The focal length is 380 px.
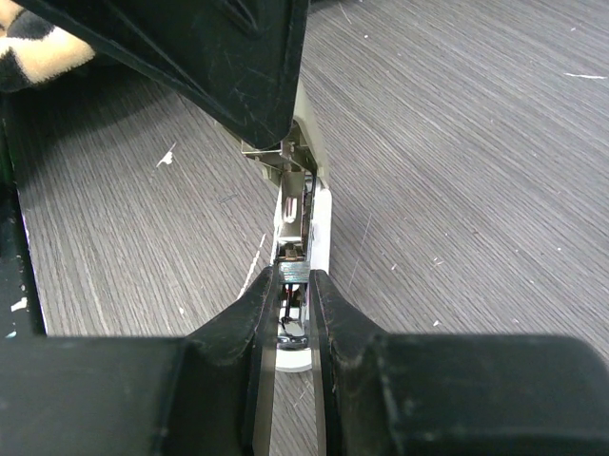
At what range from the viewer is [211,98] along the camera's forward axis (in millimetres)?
94

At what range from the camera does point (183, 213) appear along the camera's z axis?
0.229 m

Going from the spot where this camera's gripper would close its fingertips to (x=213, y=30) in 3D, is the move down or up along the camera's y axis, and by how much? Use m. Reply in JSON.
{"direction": "up", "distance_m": 0.061}

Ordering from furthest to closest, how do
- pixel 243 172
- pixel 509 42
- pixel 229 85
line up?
pixel 509 42, pixel 243 172, pixel 229 85

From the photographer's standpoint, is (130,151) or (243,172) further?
(130,151)

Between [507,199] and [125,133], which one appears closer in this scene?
[507,199]

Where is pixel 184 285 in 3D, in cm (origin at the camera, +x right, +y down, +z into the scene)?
(-6.3, 2.9, 20.3)

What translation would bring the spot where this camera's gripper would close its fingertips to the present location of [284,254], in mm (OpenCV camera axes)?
(-4, -9, 9)

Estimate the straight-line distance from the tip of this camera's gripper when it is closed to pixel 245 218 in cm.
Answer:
8.3

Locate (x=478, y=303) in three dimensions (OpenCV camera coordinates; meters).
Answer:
(0.087, 0.035, 0.181)

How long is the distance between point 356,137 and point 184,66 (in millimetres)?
176

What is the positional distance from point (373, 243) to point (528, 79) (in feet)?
0.573

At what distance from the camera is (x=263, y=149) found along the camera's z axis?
0.111m

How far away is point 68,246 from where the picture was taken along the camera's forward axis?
0.225m

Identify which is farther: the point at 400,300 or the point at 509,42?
the point at 509,42

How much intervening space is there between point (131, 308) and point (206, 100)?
0.144 m

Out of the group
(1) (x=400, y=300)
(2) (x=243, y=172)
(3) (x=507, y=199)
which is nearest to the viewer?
(1) (x=400, y=300)

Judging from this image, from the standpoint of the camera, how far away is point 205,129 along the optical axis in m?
0.266

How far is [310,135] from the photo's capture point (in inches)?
5.04

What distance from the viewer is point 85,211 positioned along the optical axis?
23.7cm

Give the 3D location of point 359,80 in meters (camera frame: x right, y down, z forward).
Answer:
(0.044, -0.113, 0.277)

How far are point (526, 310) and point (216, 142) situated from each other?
21.0 centimetres

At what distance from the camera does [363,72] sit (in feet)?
0.922

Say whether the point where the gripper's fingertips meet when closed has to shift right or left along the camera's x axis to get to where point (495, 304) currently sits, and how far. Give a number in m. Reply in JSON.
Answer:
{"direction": "right", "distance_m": 0.097}

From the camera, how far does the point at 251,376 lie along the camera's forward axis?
6.3 cm

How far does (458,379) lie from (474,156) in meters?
0.226

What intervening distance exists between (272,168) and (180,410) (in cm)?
11.6
